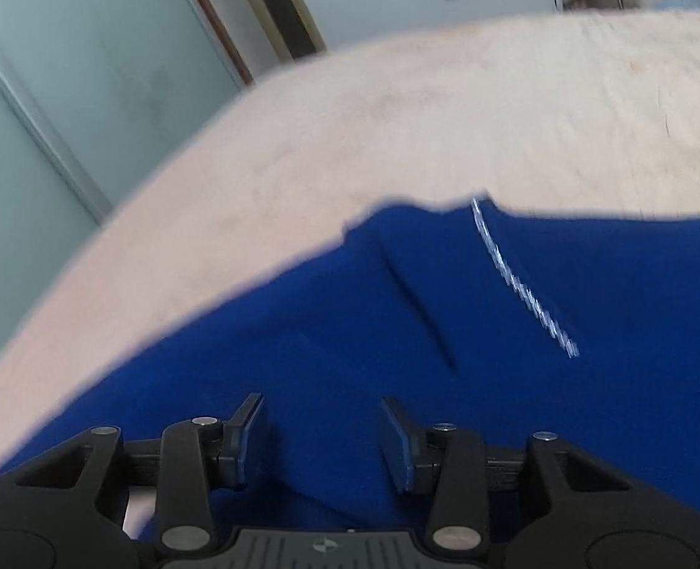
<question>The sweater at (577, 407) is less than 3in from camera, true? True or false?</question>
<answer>false</answer>
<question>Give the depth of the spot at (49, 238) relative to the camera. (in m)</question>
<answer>approximately 0.814m</answer>
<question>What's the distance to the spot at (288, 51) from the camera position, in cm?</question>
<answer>approximately 111.9cm</answer>
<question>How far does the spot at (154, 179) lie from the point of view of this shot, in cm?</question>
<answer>approximately 55.2cm</answer>
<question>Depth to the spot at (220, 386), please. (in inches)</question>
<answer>approximately 9.2in</answer>
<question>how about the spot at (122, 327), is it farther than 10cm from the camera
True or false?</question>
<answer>true</answer>
